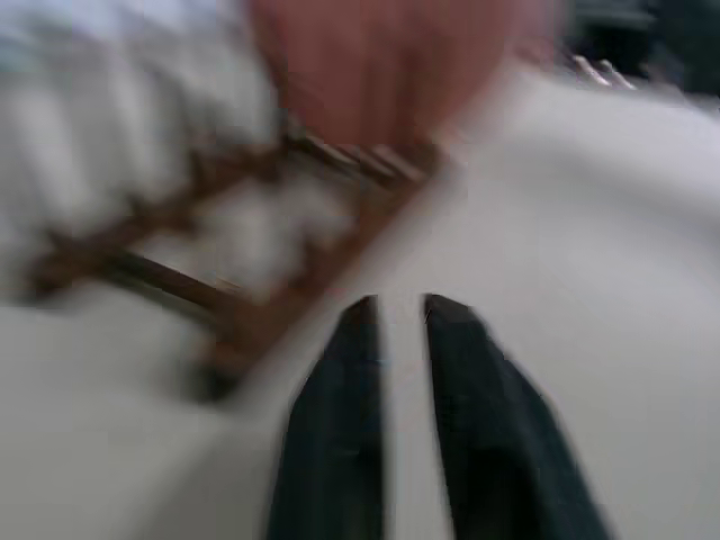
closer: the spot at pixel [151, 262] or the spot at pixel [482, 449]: the spot at pixel [482, 449]
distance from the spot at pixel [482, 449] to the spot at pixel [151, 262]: 0.154m
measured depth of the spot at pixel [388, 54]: 0.209m
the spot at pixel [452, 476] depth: 0.067m
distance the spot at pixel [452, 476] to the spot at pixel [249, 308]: 0.097m
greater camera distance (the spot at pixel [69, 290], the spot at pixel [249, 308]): the spot at pixel [69, 290]
